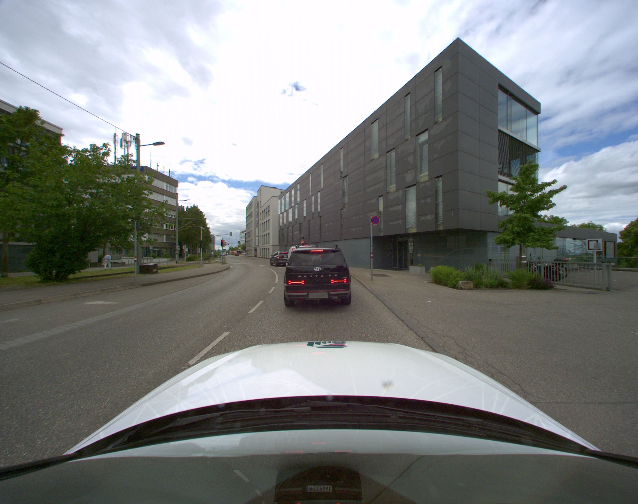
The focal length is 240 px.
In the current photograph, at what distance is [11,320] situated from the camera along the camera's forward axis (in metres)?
5.78

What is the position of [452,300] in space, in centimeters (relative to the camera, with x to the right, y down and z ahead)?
(376, 143, 697)

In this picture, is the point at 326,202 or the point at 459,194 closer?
the point at 459,194

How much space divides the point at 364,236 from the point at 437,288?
40.3 feet

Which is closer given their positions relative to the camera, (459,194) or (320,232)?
(459,194)

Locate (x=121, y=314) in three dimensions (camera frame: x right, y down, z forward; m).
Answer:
(-5.58, 1.73, 6.59)

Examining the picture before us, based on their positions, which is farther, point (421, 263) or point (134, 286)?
point (421, 263)

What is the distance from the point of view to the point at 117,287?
33.1ft

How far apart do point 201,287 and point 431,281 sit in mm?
11378

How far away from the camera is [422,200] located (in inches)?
606

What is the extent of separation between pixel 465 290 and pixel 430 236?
10.2 metres

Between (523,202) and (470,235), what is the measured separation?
5.59m

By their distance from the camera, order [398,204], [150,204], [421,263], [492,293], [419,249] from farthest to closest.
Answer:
[419,249] > [398,204] > [421,263] > [150,204] > [492,293]

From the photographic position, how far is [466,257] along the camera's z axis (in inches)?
637

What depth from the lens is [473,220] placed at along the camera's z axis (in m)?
13.8

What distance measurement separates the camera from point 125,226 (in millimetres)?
11253

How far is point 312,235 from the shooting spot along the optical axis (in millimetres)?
32653

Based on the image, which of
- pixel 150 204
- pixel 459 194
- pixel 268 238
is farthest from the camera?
pixel 268 238

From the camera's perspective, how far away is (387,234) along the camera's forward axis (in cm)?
1849

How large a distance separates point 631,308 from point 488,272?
437 cm

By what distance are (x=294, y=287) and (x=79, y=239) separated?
514 inches

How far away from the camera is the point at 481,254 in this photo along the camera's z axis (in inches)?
605

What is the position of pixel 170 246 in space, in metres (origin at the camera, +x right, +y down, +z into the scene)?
(-40.29, -0.99, 63.01)
